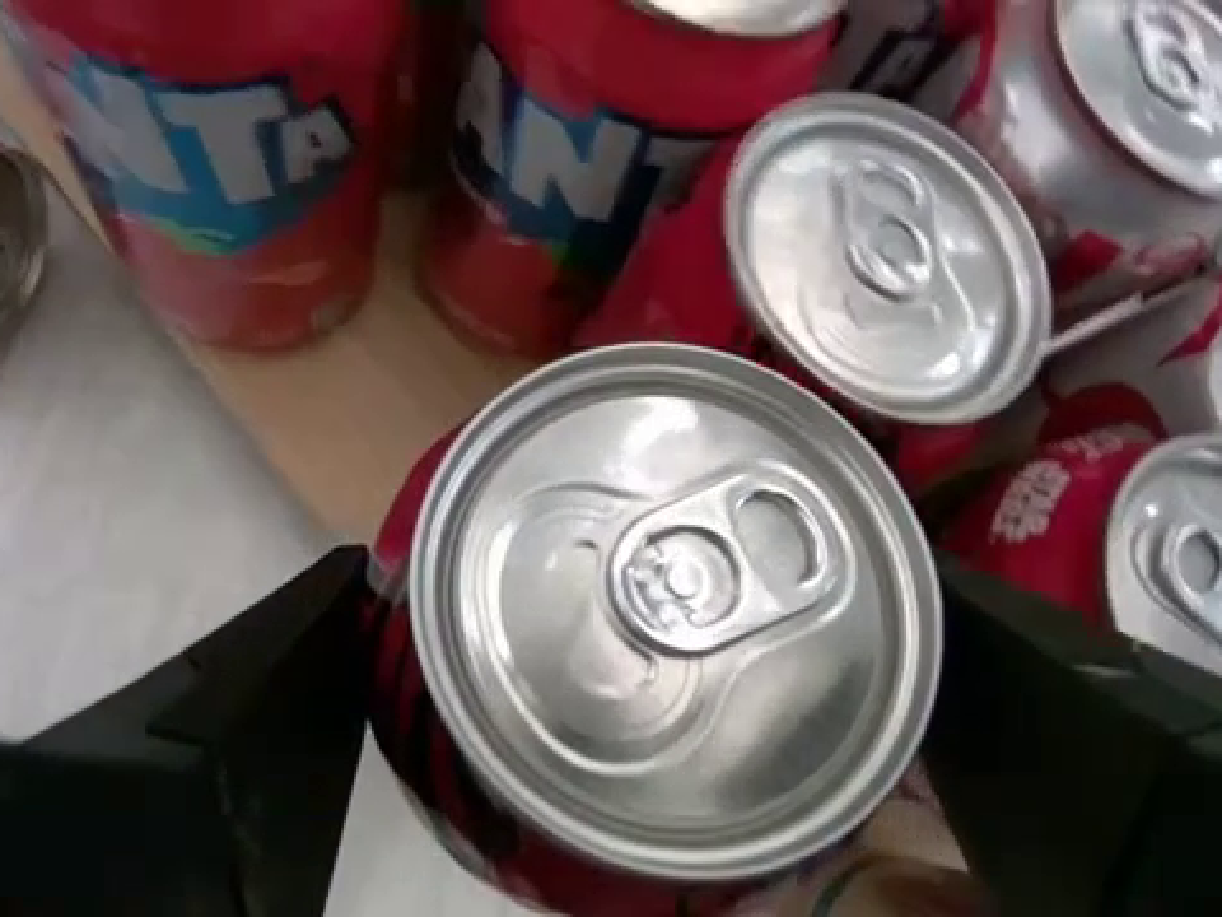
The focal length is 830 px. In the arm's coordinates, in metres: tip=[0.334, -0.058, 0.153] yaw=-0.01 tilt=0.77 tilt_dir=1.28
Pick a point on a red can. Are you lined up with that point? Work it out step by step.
Red can: pixel (668, 574)
Going straight down, the gripper lands at: (625, 603)
Gap right in the picture ≈ -0.005 m, ignoring height (the point only appears right of the landing spot because of the viewpoint)
Gap up in the picture ≈ -0.002 m
Picture right, in the arm's axes = (cos(yaw), sin(yaw)) = (cos(-0.01), sin(-0.01)) = (1.000, -0.010)
Picture up, in the arm's axes = (-sin(yaw), cos(yaw)) = (0.010, 1.000)
Move = gap right * picture right + gap up * picture up = -0.005 * (1.000, -0.010) + (-0.002) * (0.010, 1.000) = (-0.005, -0.002) m
Goal = tip + move = (0.334, -0.058) + (-0.005, -0.002) = (0.329, -0.060) m
Distance to move = sqrt((-0.005)^2 + (-0.002)^2) = 0.005 m
Lined up (within 0.02 m)? 0.005 < 0.02, so yes
